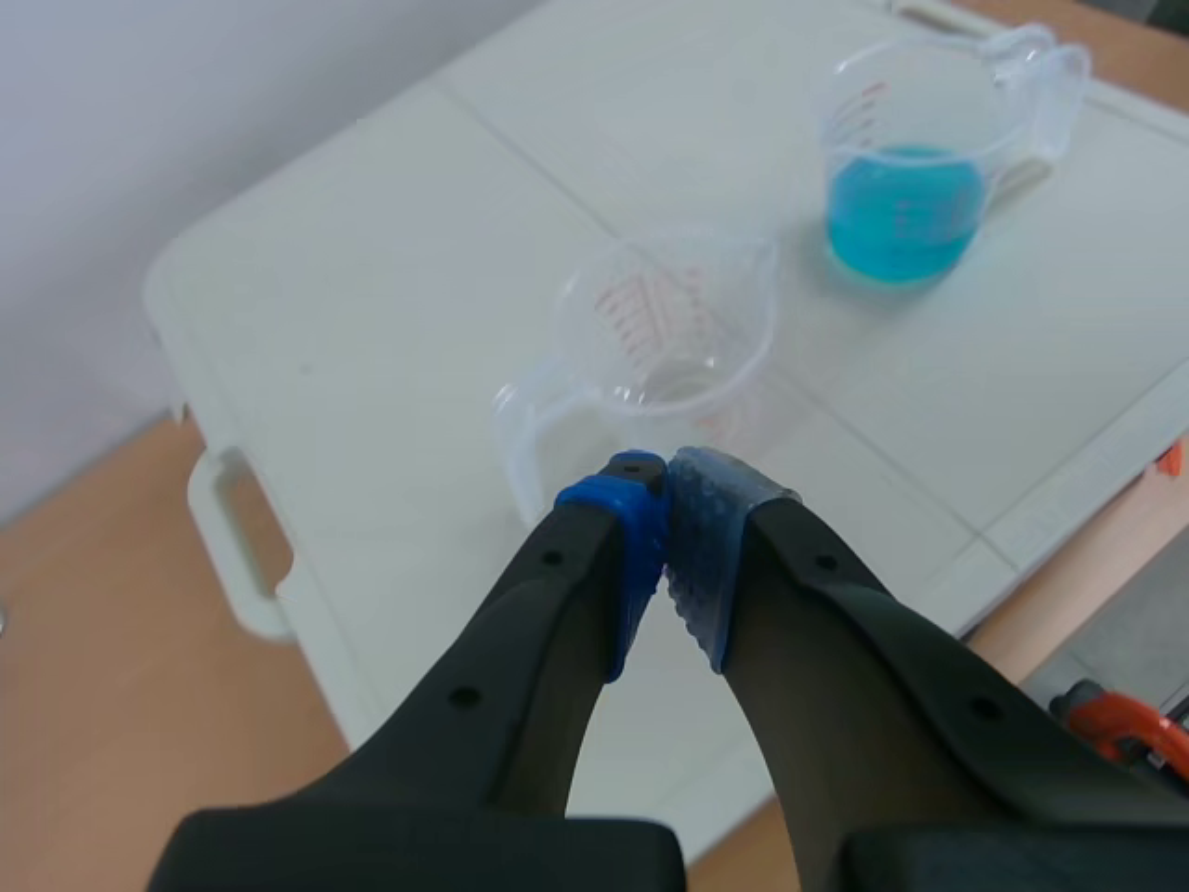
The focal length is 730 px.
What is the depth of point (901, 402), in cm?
34.8
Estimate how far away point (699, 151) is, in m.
0.466
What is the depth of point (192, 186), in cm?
65.7
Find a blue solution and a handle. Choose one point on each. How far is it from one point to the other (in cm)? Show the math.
Blue solution: pixel (901, 222), depth ≈ 35.0 cm
Handle: pixel (257, 612), depth ≈ 37.7 cm
Offset across the image ≈ 37.7 cm
Depth offset = 37.7 − 35.0 = 2.7 cm
Straight-line distance = √(offset across the image² + depth offset²) = √(37.7² + 2.7²) = 37.8 cm
